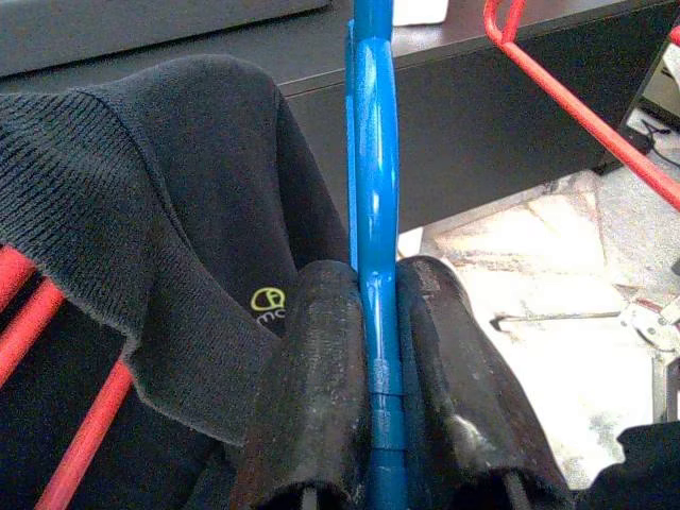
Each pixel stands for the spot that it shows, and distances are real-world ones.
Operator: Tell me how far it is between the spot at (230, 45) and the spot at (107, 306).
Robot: roughly 54.1 cm
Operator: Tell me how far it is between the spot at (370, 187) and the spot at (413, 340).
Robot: roughly 3.3 cm
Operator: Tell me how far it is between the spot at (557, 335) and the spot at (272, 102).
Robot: roughly 83.6 cm
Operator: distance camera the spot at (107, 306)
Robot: roughly 9.9 cm
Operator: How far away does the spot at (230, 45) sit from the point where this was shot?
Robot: roughly 55.1 cm
